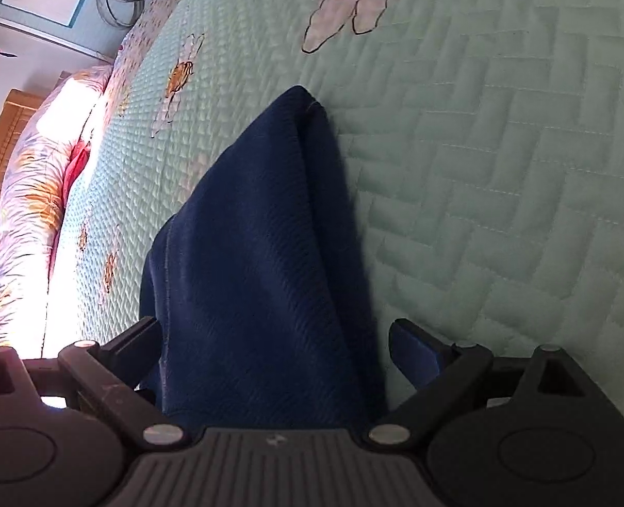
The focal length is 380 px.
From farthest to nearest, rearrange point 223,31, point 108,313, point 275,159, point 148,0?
point 148,0 → point 108,313 → point 223,31 → point 275,159

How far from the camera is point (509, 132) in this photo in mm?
130

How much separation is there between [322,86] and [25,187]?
129.9cm

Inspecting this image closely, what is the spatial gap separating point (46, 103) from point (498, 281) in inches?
71.35

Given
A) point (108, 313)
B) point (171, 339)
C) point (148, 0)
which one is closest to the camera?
point (171, 339)

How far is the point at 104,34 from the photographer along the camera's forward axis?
2056 millimetres

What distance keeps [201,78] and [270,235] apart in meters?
0.34

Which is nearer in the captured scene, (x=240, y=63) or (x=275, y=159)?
(x=275, y=159)

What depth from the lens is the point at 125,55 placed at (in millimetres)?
1249

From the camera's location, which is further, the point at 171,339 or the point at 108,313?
the point at 108,313

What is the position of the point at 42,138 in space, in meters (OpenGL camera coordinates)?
(-1.015, 0.426, -1.142)

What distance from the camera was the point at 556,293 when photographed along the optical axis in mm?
107

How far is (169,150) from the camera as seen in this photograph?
43.7cm

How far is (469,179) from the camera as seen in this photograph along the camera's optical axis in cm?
14.1

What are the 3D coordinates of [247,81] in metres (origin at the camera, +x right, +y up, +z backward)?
(-0.056, 0.153, -0.315)

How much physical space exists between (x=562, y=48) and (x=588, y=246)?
0.260 ft

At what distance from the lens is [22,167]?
107.4 centimetres

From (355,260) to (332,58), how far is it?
139 millimetres

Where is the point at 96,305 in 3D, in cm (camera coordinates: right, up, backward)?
(-37.6, -9.6, -59.6)

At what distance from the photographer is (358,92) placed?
0.20 metres

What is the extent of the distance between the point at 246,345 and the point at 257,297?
2.4cm

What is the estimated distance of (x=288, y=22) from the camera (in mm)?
283

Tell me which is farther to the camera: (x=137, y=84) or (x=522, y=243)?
(x=137, y=84)
